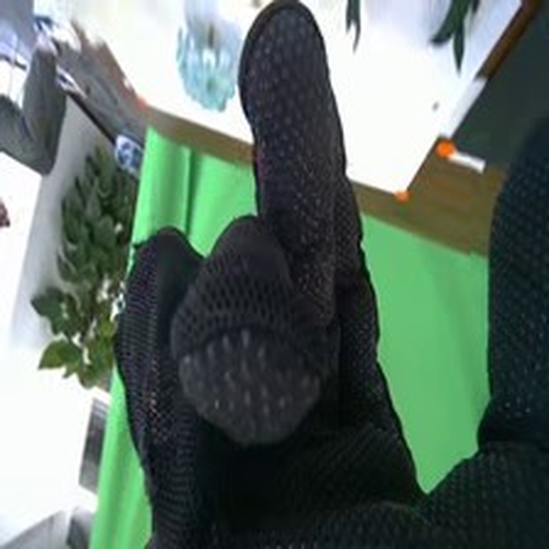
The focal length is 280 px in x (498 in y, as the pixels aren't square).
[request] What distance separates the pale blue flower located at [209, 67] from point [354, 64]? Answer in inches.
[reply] ~3.8 inches.
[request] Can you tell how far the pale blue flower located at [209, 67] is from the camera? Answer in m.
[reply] ~0.188 meters.
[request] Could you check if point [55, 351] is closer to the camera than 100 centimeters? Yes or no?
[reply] No.
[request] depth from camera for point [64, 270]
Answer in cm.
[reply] ~251.3 centimeters.
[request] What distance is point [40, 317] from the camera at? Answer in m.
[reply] ~2.442 meters.
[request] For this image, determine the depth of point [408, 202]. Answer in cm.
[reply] ~28.3 centimeters.
